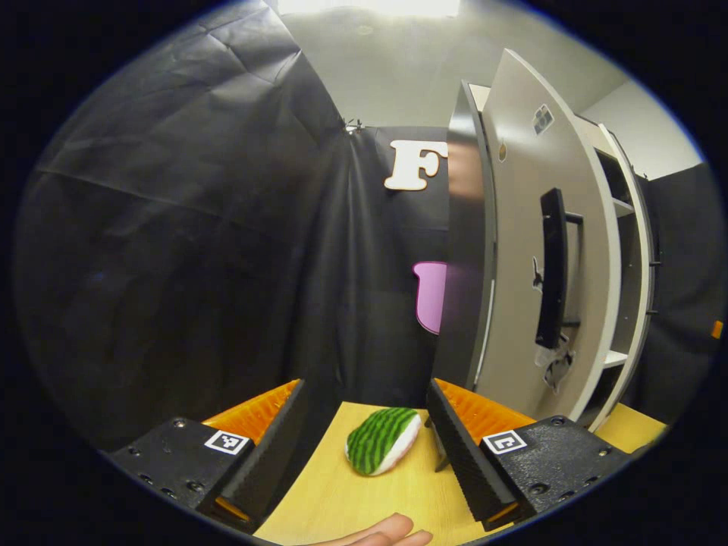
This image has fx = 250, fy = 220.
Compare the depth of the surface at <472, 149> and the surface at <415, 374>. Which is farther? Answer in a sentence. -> As for the surface at <472, 149> and the surface at <415, 374>, the farther away is the surface at <415, 374>.
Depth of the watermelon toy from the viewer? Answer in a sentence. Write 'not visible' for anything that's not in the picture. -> The range from the camera to the watermelon toy is 38.6 centimetres.
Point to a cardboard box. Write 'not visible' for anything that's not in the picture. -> not visible
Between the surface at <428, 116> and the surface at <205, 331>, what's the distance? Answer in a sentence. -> The estimated distance from the surface at <205, 331> to the surface at <428, 116> is 123.8 centimetres.
